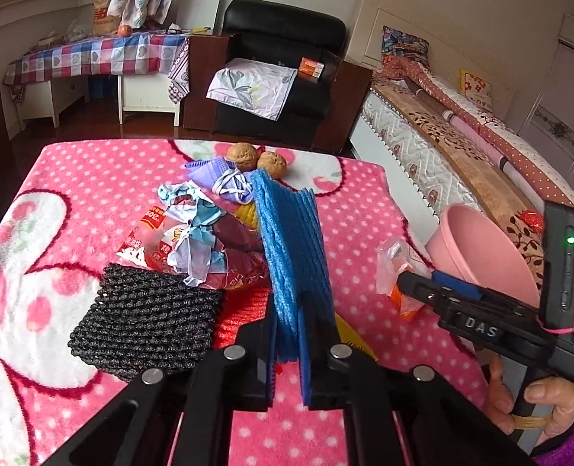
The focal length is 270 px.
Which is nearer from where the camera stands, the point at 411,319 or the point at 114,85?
the point at 411,319

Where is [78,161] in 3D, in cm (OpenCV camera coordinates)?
(-26.8, -9.2, 25.6)

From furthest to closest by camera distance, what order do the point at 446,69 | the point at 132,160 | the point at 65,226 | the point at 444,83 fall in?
1. the point at 446,69
2. the point at 444,83
3. the point at 132,160
4. the point at 65,226

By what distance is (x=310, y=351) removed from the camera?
8.0 cm

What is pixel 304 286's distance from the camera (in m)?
0.12

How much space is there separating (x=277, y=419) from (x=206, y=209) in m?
0.14

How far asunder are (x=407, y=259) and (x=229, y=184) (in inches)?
7.46

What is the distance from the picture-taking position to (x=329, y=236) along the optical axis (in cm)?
28.5

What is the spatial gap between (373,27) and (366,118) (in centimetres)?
85.1

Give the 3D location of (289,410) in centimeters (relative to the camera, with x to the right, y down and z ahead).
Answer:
(0.2, 12.1, 15.3)

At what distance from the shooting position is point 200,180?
27.4 cm

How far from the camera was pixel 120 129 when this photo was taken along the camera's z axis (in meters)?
1.21

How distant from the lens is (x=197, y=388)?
6.0 cm

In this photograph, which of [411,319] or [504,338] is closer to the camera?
[504,338]

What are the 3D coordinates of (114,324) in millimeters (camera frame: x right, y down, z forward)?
(-110, 58, 137)

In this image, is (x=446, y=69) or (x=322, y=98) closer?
(x=322, y=98)

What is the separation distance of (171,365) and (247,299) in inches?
2.65

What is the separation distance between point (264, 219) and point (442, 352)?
0.717 ft

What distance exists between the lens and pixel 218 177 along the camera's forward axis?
26.9cm

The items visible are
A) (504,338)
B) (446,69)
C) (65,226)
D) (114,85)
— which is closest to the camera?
(504,338)

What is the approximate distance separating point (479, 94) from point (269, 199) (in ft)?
7.95

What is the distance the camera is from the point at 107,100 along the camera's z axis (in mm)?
1441

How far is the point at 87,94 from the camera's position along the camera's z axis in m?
1.35
